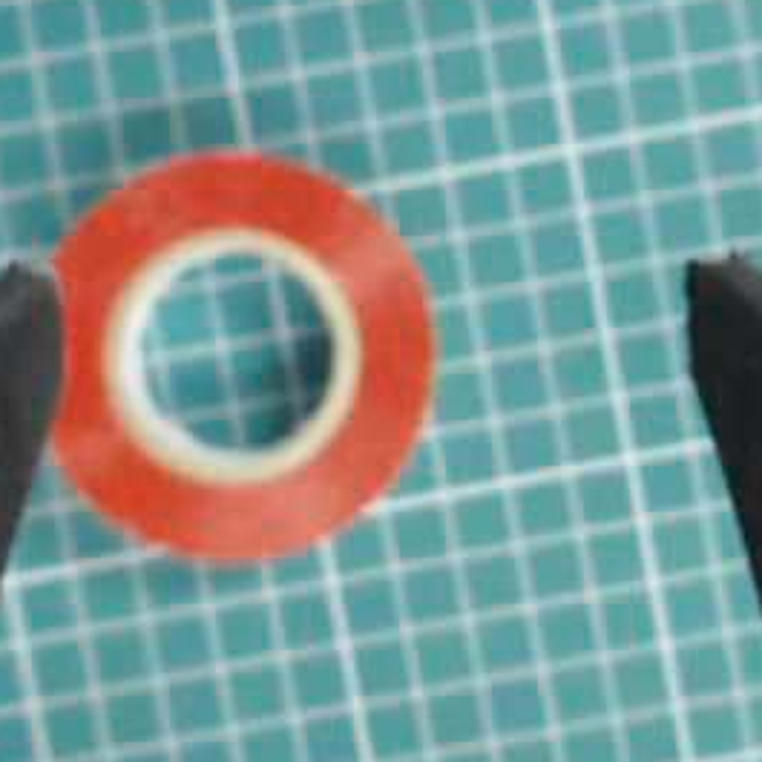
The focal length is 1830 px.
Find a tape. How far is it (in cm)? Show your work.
Location: (211, 501)
Edges: (240, 559), (247, 154)
Apparent size = sqrt((247 - 240)^2 + (559 - 154)^2) = 405 px
True size ≈ 5.9 cm
Depth = focal length * true size / apparent size = 1830 * 5.9 / 405 = 26.7 cm
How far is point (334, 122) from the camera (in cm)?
28.6
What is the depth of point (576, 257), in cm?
28.6
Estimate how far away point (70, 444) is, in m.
0.268
